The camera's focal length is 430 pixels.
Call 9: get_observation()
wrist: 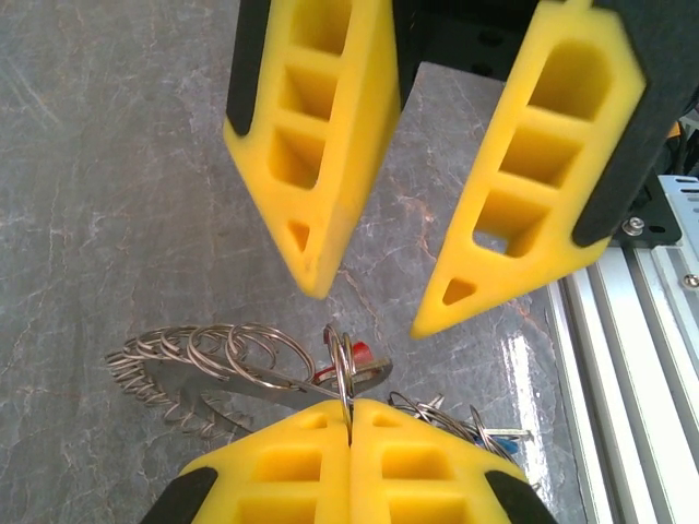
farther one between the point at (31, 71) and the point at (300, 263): point at (31, 71)
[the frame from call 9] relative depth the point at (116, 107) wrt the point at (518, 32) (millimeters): 300
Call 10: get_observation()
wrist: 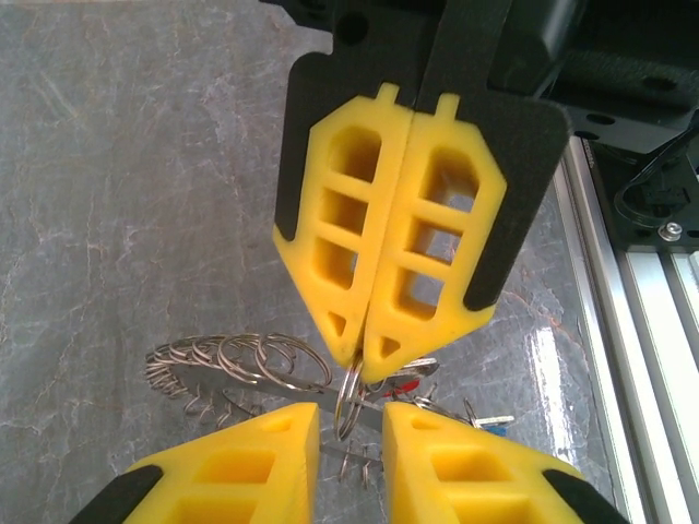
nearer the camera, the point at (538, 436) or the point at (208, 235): point at (538, 436)
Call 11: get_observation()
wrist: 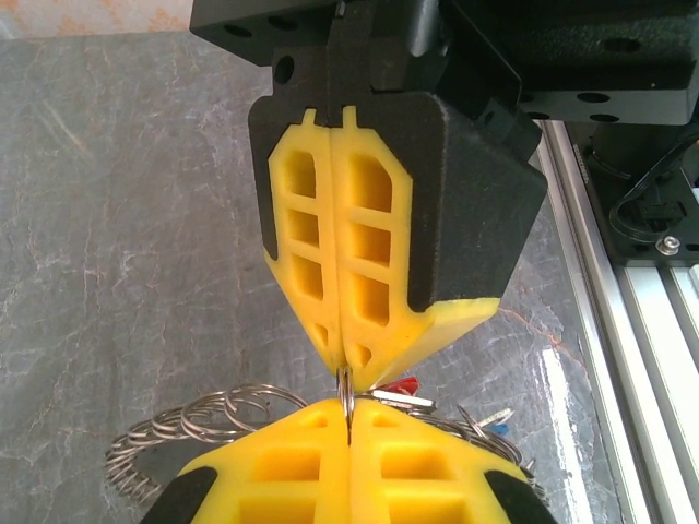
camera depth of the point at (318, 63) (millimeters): 85
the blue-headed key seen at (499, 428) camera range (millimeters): 248
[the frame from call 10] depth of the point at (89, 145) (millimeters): 399
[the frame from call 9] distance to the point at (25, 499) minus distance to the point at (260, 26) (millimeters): 151
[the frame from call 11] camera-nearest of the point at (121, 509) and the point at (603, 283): point at (121, 509)
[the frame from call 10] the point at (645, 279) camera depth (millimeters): 290
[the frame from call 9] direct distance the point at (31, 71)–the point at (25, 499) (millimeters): 415
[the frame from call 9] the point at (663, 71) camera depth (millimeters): 63
